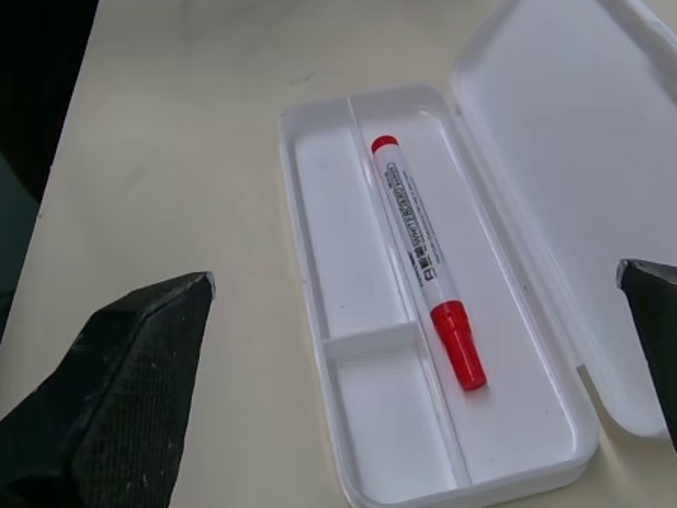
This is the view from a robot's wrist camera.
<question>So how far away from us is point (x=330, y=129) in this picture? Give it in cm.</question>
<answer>29.6 cm.</answer>
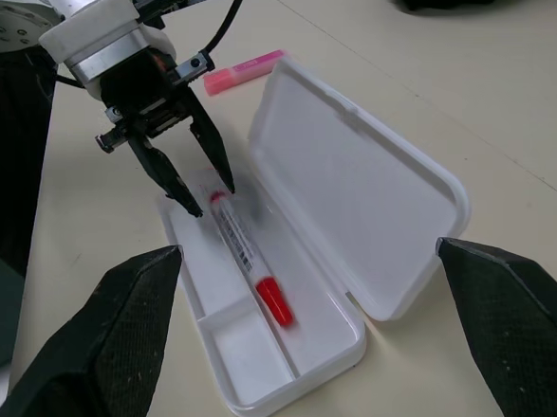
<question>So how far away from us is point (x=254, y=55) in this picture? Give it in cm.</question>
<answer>48.5 cm.</answer>
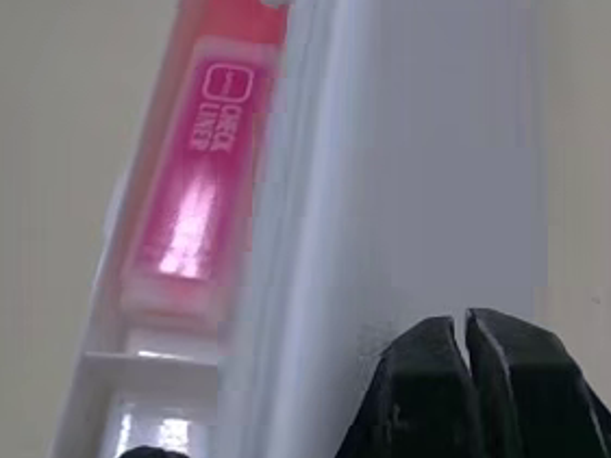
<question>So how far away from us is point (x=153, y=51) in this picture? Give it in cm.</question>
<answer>23.6 cm.</answer>
